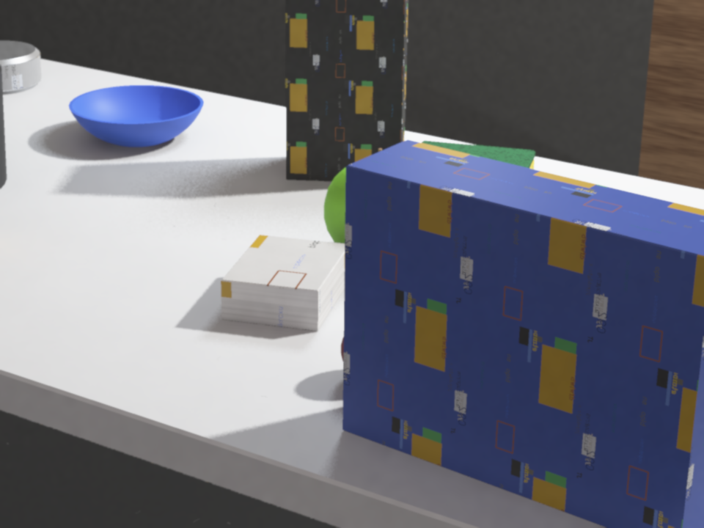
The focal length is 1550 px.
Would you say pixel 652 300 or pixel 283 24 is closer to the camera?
pixel 652 300

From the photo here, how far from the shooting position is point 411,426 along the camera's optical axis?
0.880 metres

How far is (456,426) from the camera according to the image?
0.859 metres

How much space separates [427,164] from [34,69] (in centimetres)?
79.9

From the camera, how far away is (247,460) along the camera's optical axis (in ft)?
2.917

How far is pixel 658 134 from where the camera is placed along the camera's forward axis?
3019 millimetres

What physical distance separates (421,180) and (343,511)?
0.624 ft

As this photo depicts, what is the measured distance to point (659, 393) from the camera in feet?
2.537

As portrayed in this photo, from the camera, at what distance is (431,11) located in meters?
4.783

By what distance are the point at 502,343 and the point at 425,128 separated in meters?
2.887

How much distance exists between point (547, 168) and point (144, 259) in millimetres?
392

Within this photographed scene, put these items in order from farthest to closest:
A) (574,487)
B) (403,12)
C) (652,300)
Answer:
(403,12), (574,487), (652,300)

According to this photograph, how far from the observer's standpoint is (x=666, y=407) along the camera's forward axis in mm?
773

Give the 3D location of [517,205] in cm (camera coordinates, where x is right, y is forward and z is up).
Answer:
(8.5, 79.5, 3.0)

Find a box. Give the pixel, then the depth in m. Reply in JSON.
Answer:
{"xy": [284, 283], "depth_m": 1.038}

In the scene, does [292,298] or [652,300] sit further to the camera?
[292,298]

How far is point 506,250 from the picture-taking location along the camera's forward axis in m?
0.802

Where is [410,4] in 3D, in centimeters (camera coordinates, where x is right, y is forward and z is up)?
(18.3, 486.1, 81.3)
